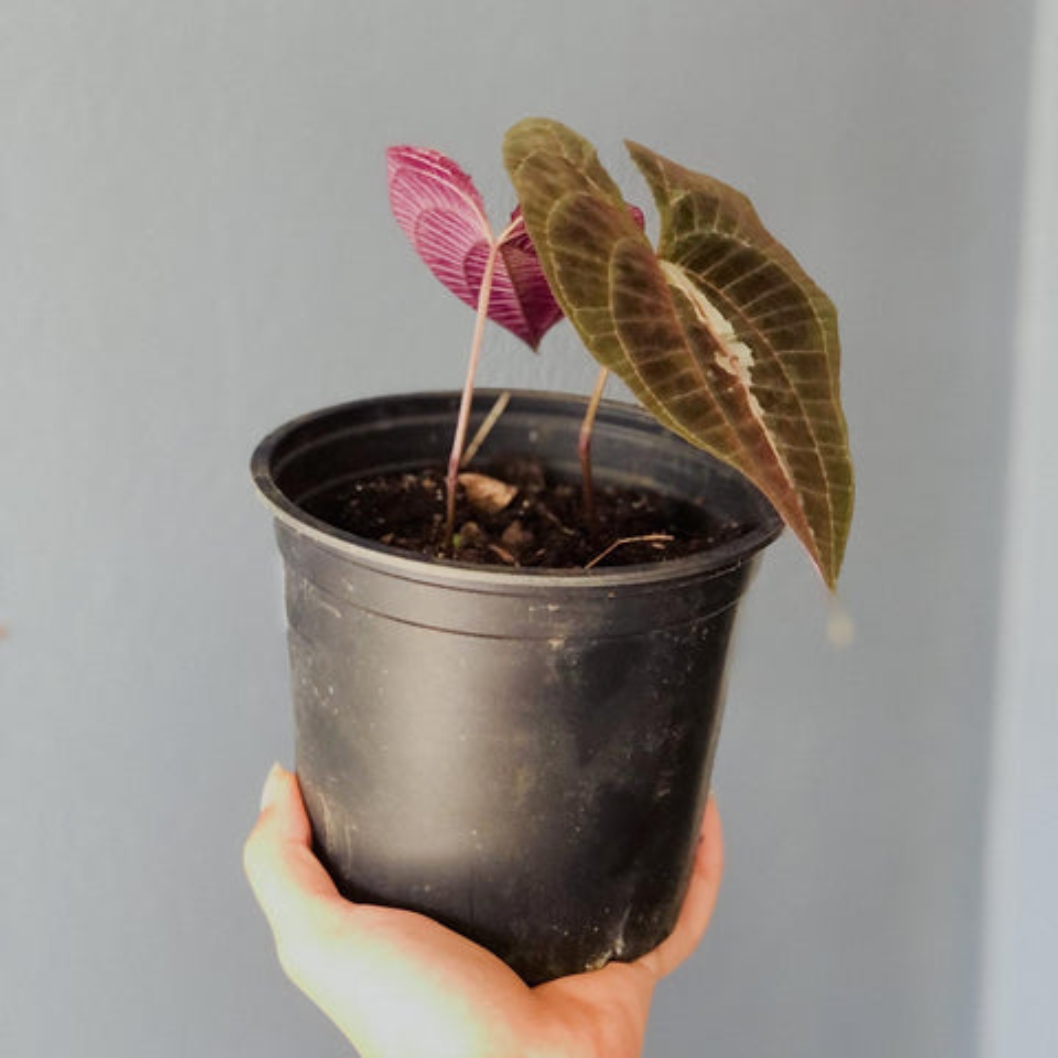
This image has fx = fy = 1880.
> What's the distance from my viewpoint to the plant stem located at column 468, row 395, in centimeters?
Approximately 50.2 centimeters.
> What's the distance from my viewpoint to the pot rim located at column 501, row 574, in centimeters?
Approximately 44.2 centimeters.
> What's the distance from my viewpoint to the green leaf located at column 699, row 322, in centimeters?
Approximately 42.5 centimeters.
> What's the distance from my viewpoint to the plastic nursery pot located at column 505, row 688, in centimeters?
Approximately 46.0 centimeters.
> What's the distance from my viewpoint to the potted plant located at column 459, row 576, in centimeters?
Approximately 44.4 centimeters.
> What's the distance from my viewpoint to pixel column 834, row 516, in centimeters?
Approximately 41.1 centimeters.
